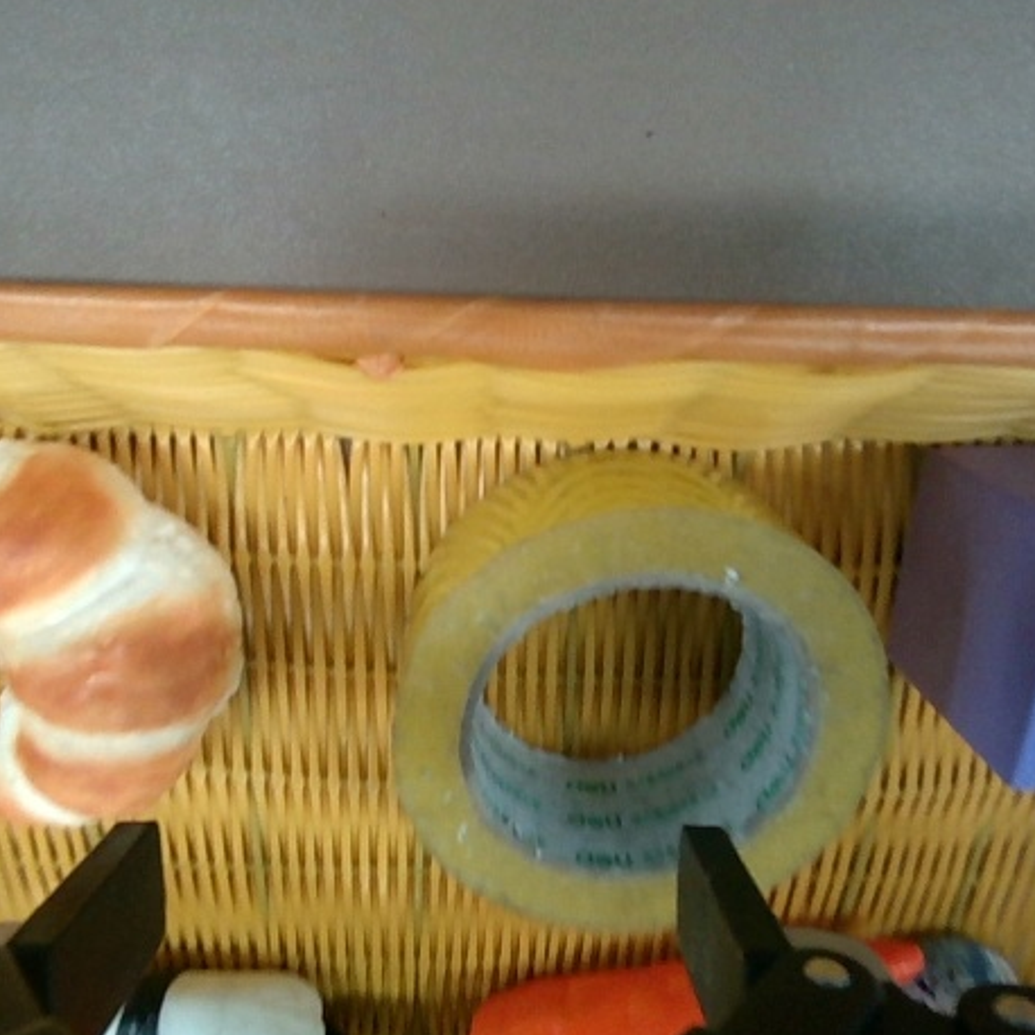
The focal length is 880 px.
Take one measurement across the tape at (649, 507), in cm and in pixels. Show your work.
Actual size ~ 11.2 cm
Opposite edges: (473, 888), (778, 522)
Size in pixels = sqrt((778 - 473)**2 + (888 - 522)**2) = 476 px
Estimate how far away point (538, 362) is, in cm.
16.3
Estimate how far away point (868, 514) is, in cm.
23.1
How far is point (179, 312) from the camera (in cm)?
15.3
